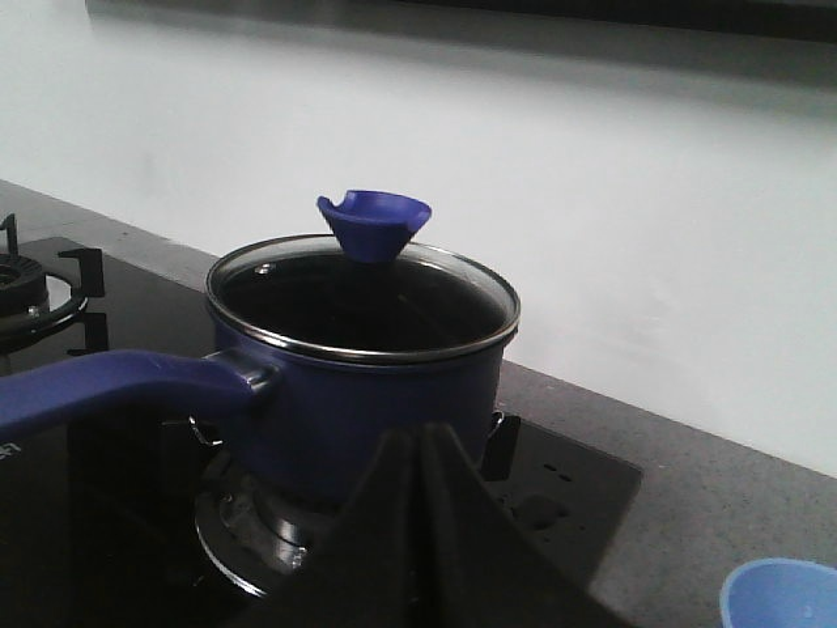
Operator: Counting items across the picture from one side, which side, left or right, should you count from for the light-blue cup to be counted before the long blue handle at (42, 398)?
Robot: right
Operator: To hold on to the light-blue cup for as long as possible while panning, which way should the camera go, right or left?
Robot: right
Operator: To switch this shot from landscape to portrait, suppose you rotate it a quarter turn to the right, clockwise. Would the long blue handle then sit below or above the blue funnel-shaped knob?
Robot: above
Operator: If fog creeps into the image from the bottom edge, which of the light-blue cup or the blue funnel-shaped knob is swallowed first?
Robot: the light-blue cup
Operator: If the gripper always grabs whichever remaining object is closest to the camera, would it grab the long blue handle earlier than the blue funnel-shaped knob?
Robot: yes
